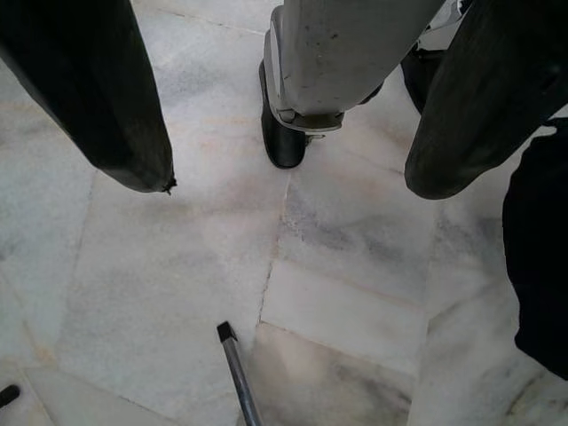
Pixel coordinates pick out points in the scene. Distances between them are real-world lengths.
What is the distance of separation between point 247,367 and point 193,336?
105 mm

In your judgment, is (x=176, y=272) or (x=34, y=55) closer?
(x=34, y=55)

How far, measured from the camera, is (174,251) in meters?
0.586

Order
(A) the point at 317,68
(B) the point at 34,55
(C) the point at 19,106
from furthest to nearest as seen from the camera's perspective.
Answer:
(C) the point at 19,106, (A) the point at 317,68, (B) the point at 34,55

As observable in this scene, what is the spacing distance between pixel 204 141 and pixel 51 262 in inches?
12.53

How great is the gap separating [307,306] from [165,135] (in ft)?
1.753

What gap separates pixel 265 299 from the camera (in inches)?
23.33

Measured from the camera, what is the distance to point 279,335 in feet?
1.948

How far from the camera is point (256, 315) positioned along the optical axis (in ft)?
1.942

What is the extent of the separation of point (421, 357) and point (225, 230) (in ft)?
1.320

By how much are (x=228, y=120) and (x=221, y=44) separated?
0.123 meters

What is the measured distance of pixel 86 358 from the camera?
57.8cm

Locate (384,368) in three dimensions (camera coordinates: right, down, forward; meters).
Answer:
(0.175, 0.259, 0.608)

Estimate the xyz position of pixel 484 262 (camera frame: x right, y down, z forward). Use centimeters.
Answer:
(35.3, 7.6, 61.8)

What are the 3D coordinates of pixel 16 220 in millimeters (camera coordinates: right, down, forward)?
(-434, 3, 571)

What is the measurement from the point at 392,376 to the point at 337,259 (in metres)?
0.227

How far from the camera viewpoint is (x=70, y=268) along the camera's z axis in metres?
0.578

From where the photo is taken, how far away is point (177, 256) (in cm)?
58.6

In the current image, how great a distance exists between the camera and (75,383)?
57.6cm

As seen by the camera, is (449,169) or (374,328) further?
(374,328)

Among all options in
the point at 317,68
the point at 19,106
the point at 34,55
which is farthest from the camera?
the point at 19,106

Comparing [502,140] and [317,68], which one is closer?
[502,140]

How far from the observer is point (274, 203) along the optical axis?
592 millimetres
